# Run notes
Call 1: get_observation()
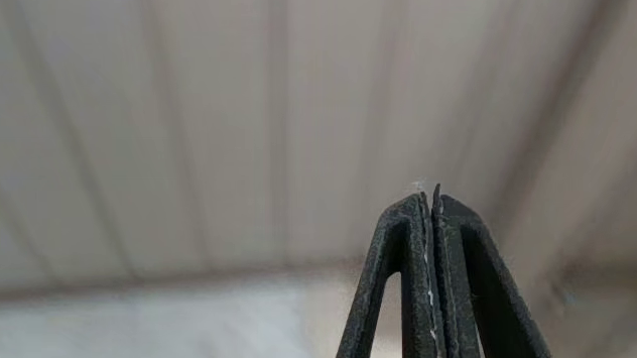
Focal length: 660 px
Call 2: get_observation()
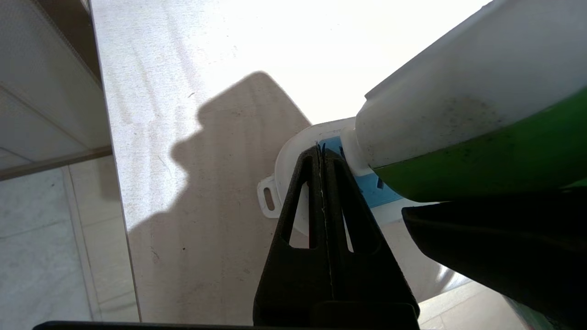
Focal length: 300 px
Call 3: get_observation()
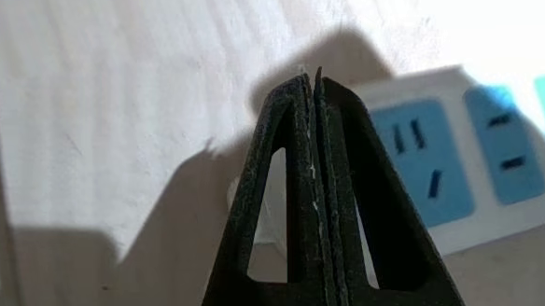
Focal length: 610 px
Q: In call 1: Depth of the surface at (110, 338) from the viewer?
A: roughly 1002 mm
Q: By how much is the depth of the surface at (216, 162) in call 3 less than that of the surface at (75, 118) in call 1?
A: 545 mm
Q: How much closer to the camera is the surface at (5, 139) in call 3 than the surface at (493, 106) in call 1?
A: 641 mm
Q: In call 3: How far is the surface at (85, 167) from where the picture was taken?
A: roughly 175 mm
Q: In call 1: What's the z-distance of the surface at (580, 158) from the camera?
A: roughly 679 mm
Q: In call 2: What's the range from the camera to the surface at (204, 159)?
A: roughly 152 mm
